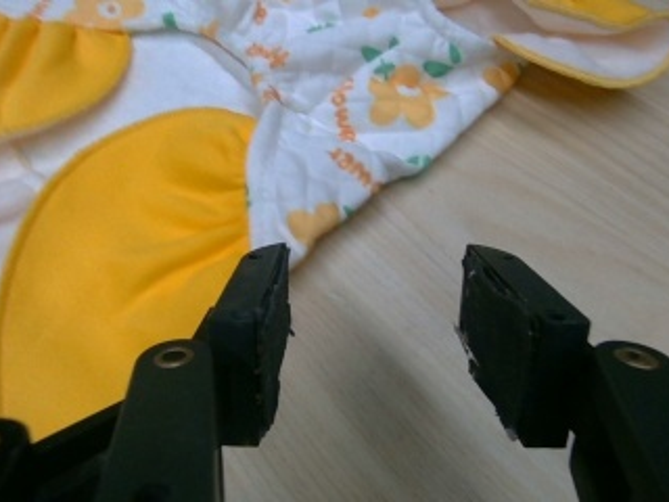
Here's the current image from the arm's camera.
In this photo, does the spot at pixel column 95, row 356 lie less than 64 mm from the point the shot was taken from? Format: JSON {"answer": false}
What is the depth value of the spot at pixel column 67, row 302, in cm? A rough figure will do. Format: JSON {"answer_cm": 14}
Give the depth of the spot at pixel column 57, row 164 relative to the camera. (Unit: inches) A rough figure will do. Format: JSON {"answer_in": 6}
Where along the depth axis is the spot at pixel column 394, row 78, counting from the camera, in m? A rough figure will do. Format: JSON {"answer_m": 0.16}
